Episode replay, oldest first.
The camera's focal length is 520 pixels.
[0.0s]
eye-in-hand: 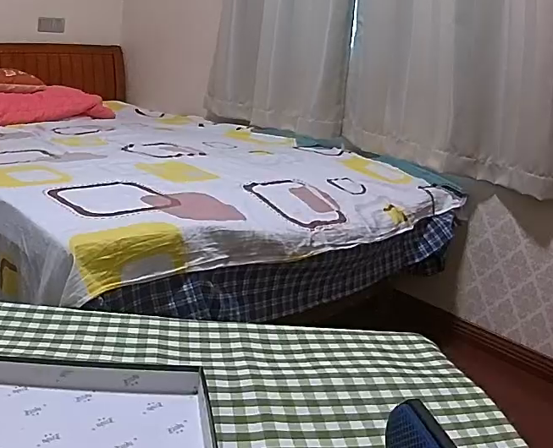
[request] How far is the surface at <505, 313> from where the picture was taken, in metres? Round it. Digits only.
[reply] 1.8
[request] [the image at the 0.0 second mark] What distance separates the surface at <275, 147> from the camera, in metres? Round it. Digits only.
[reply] 2.0
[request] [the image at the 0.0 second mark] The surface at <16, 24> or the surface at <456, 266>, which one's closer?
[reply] surface at <456, 266>
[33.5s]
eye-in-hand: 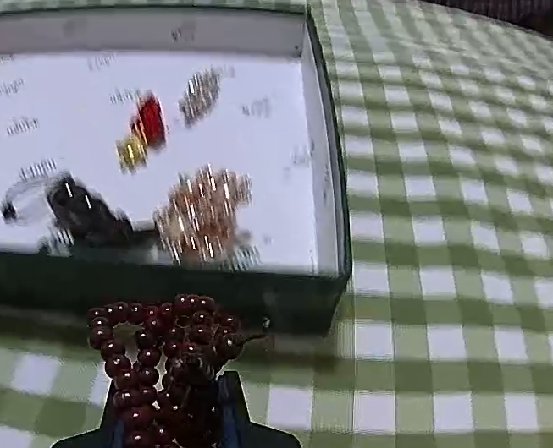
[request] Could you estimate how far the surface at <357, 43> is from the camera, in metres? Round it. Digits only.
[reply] 0.4
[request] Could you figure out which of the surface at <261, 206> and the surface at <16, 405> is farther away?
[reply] surface at <261, 206>
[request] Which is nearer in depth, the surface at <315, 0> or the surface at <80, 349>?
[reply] surface at <80, 349>
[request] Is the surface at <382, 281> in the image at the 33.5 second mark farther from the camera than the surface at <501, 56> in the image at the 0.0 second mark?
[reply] No.
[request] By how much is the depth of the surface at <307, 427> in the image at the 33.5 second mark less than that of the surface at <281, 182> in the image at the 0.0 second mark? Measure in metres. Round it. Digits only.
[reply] 1.3
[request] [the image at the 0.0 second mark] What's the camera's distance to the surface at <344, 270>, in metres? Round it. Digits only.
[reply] 1.3
